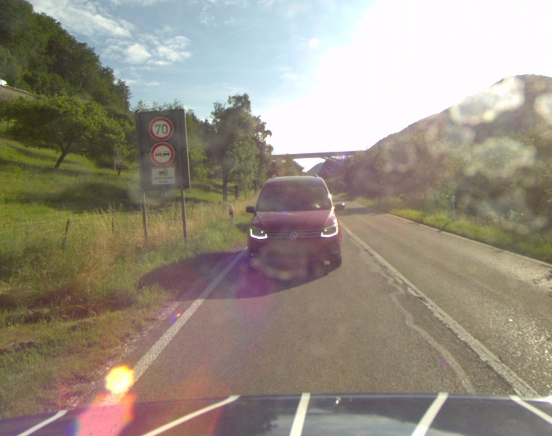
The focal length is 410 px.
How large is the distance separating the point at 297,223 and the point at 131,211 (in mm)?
18804

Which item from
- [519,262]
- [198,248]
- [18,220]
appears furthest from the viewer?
[18,220]

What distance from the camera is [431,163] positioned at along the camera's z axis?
28.4 metres

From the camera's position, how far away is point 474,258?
854 centimetres

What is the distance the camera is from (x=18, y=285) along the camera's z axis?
7.10 m

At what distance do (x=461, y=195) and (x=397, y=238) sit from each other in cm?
893

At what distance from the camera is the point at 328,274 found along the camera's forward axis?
305 inches

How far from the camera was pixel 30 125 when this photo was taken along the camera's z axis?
101 feet

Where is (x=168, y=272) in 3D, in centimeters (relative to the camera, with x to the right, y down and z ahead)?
(-197, 100, 792)

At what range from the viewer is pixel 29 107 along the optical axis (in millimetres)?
31053

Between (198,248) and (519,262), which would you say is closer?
(519,262)

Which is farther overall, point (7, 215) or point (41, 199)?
point (41, 199)

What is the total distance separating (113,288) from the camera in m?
6.71

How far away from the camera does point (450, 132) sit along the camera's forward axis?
41.6m

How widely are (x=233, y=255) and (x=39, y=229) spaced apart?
977cm

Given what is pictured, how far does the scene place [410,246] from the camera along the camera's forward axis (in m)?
10.6

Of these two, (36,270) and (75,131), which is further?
(75,131)

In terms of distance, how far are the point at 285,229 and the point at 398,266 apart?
8.53 ft

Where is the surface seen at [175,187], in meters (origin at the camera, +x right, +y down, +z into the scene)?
(-2.46, -0.79, 10.32)

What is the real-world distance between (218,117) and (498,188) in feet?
68.8

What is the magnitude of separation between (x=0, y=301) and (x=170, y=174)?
4783 mm

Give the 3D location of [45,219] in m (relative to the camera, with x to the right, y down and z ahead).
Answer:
(-9.97, -0.02, 18.71)

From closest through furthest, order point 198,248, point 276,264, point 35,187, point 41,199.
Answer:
point 276,264, point 198,248, point 41,199, point 35,187
